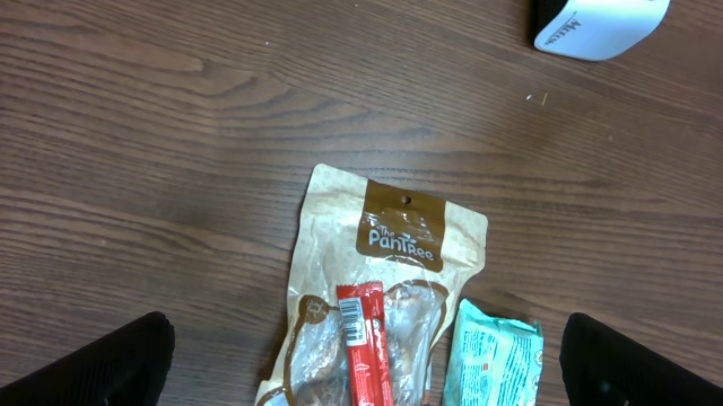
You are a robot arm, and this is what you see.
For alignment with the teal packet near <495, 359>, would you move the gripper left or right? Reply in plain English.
Should be right.
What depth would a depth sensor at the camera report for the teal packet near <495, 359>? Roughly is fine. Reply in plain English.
85 mm from the camera.
